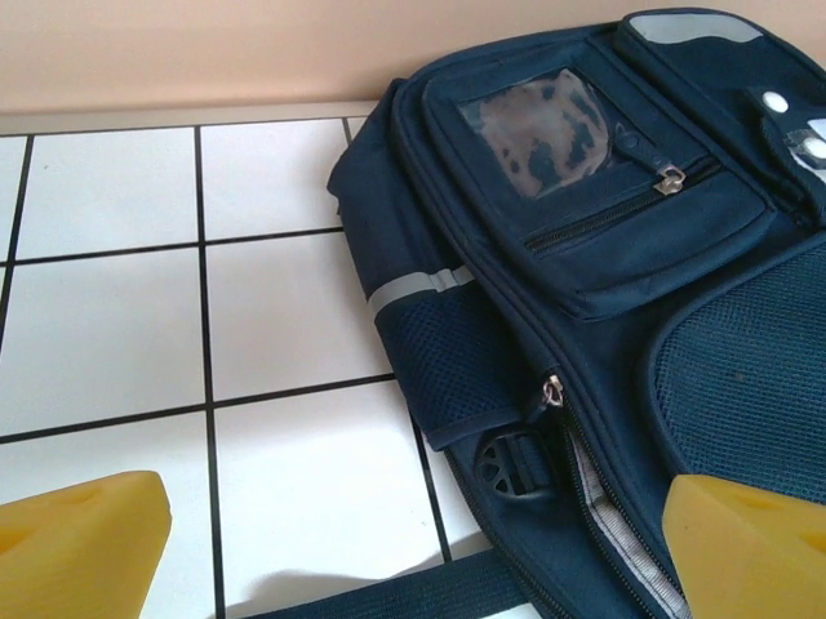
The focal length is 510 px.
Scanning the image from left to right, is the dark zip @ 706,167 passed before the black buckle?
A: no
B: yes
A

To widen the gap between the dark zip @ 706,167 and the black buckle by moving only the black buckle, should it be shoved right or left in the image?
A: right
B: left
B

